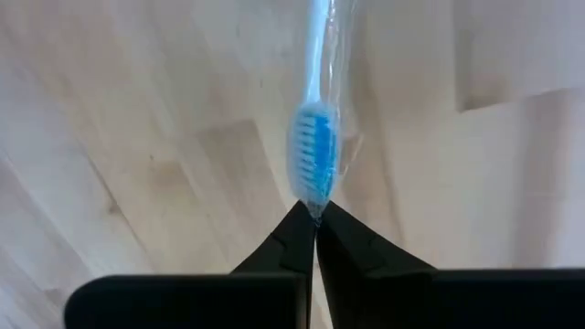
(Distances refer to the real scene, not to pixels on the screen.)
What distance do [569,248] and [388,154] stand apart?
11.4cm

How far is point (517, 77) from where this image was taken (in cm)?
11.9

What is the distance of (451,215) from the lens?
0.151 m

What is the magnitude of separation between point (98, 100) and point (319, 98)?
10.1cm

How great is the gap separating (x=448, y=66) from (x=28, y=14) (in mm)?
172

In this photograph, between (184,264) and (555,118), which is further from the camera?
(184,264)

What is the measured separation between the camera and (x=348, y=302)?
7.3cm

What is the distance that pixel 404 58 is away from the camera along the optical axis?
0.119 metres

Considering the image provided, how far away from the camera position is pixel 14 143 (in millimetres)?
149

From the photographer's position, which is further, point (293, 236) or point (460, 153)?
point (460, 153)

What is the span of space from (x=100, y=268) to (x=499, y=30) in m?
0.243

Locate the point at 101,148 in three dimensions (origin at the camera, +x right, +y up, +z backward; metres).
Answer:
(-0.094, 0.007, -0.146)

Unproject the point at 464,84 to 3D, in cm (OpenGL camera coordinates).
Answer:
(7.2, 3.2, -12.2)

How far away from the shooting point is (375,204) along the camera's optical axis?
15.1 centimetres

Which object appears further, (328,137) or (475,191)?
(475,191)

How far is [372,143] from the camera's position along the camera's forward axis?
0.446 feet

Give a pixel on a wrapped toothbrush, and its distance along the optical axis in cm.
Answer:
(315,164), 9.5 cm

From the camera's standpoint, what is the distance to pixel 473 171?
5.47 inches
